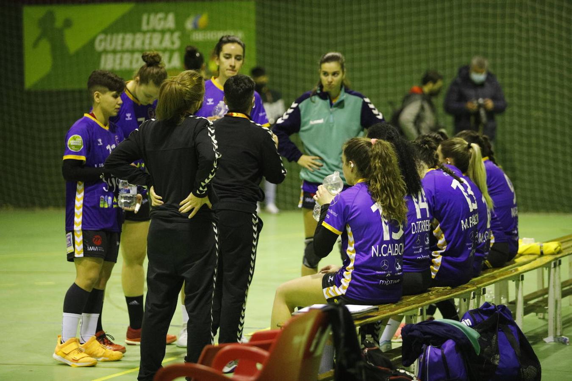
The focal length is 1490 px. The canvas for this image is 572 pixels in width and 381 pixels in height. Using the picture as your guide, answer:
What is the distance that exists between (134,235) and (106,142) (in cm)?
85

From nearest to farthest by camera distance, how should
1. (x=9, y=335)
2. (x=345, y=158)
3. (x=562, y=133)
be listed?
(x=345, y=158)
(x=9, y=335)
(x=562, y=133)

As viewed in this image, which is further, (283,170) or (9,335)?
(9,335)

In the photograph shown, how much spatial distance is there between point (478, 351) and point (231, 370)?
5.96ft

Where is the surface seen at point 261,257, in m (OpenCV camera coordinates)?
(-0.27, 0.72, 16.02)

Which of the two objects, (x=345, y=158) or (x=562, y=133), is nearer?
(x=345, y=158)

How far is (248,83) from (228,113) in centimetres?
23

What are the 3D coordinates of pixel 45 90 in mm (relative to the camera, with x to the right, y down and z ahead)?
(-4154, -1724, 25734)

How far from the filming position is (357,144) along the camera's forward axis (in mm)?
7070

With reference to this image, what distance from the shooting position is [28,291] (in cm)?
1271

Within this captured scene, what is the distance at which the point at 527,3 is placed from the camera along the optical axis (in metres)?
22.4

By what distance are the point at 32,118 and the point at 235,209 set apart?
61.0 ft

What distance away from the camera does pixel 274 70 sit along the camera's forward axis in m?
24.9

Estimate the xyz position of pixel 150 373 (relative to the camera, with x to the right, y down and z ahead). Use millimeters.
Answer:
(-637, 858, 6988)

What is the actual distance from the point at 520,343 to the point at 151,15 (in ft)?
58.5

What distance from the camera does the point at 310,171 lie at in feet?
34.5

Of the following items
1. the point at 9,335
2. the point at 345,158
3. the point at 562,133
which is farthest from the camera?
the point at 562,133

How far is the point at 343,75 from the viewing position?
417 inches

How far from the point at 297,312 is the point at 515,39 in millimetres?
17206

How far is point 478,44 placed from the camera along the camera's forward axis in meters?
23.0

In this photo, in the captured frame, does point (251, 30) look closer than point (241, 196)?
No

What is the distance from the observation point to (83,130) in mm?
8406

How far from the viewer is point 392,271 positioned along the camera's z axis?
23.1ft
